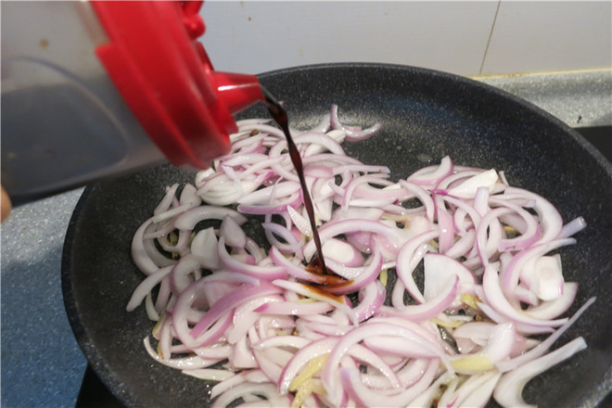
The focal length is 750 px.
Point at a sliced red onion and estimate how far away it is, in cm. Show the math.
Position in the image: (505, 305)
Endpoints: (482, 279), (554, 326)
Apparent size = √((554 - 482)² + (326 - 279)²) = 86 px
True size ≈ 4.4 cm
Distance from the camera = focal length · true size / apparent size = 750 · 4.4 / 86 = 38.4 cm
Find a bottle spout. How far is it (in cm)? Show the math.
Position in the image: (237, 90)
Endpoints: (213, 81), (264, 99)
Apparent size = √((264 - 213)² + (99 - 81)²) = 54 px
True size ≈ 2.2 cm
Distance from the camera = focal length · true size / apparent size = 750 · 2.2 / 54 = 30.6 cm
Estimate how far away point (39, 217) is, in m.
0.486
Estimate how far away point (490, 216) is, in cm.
41.6
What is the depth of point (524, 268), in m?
0.392
